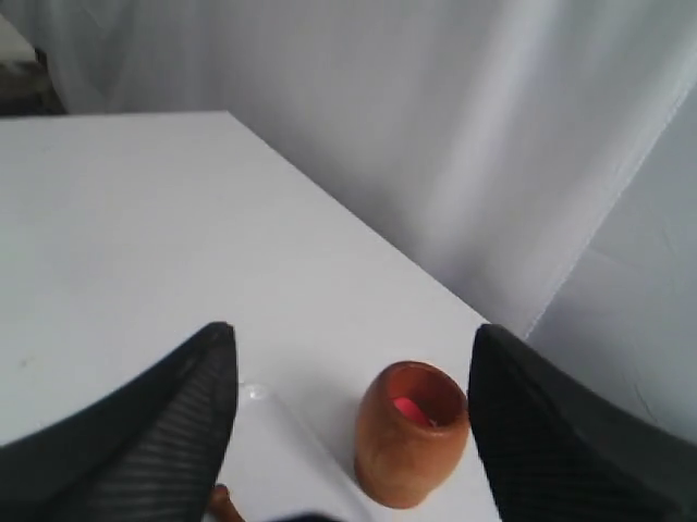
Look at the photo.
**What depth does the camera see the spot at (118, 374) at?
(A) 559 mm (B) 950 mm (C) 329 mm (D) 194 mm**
(A)

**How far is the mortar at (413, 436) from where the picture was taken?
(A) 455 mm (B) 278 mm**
(A)

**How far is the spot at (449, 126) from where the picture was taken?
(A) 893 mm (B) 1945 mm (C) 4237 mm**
(A)

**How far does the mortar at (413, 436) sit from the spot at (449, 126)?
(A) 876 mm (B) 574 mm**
(B)

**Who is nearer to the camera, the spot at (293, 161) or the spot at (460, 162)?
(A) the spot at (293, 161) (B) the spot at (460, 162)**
(B)

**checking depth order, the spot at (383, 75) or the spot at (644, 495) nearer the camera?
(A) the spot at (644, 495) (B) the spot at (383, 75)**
(A)

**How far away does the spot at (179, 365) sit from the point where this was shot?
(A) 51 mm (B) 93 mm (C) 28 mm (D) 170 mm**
(B)

